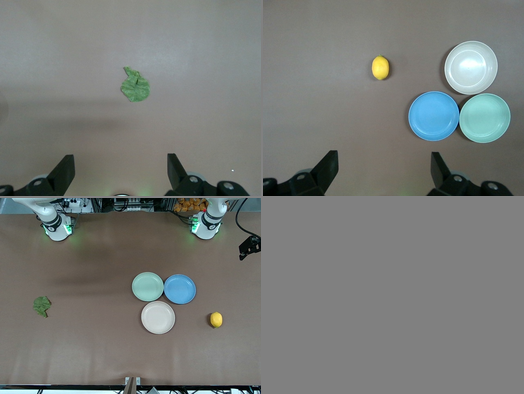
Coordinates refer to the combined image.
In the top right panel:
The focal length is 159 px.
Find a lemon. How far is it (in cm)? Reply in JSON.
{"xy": [381, 68], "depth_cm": 56.5}
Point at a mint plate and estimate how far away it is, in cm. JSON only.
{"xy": [485, 118], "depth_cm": 63.0}
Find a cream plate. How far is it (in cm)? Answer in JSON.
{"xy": [471, 67], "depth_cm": 60.5}
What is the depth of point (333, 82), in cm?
63.7
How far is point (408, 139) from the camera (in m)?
0.658
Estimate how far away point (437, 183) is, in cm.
12.6
